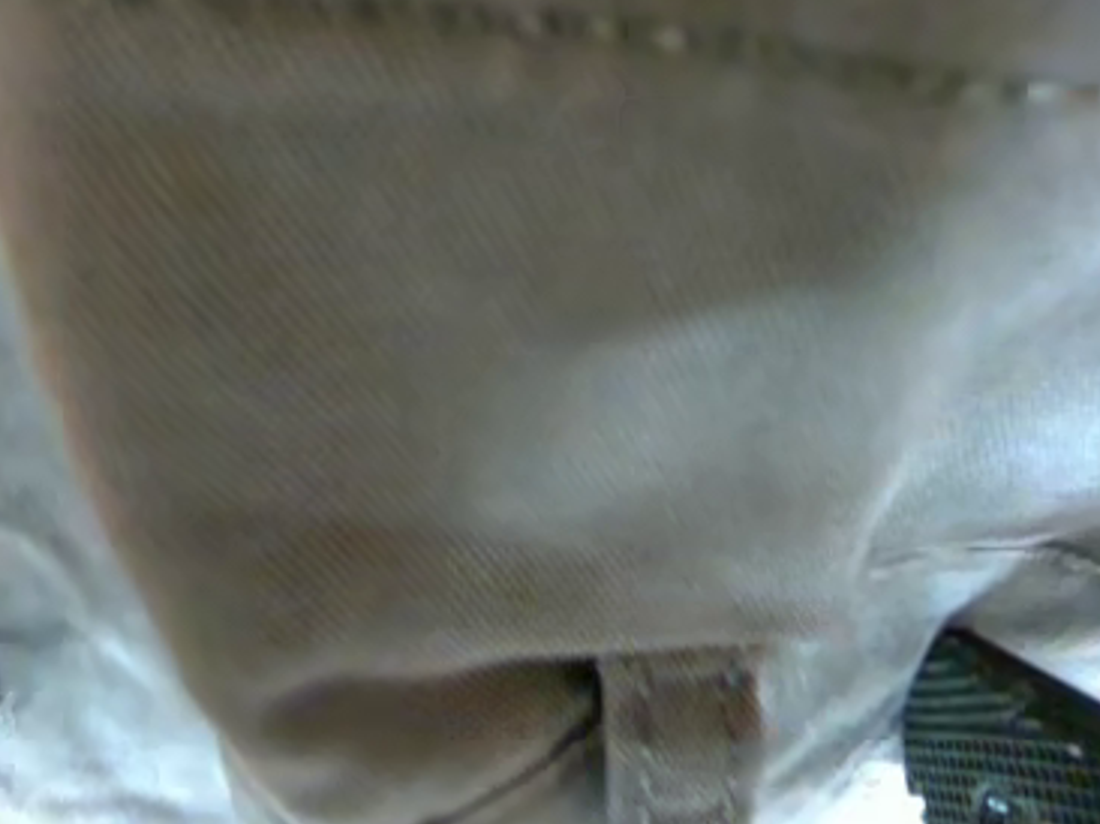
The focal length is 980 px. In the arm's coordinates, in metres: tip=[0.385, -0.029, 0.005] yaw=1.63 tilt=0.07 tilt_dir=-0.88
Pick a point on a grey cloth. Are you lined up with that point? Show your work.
Grey cloth: at (590, 239)
Spot straight below the gripper: (442, 667)
Error right in the picture ≈ 0.012 m
Error up in the picture ≈ 0.044 m
Picture right, in the arm's axes = (cos(yaw), sin(yaw)) = (cos(1.63), sin(1.63)) = (-0.059, 0.998)
Picture up, in the arm's axes = (-sin(yaw), cos(yaw)) = (-0.998, -0.059)
Move = error right × picture right + error up × picture up = 0.012 × (-0.059, 0.998) + 0.044 × (-0.998, -0.059) = (-0.045, 0.009) m
New position = tip + move = (0.385, -0.029) + (-0.045, 0.009) = (0.340, -0.020) m
Length of the move = √((-0.045)² + 0.009²) = 0.046 m
Lined up (within 0.02 m)? 0.046 ≥ 0.02, so no
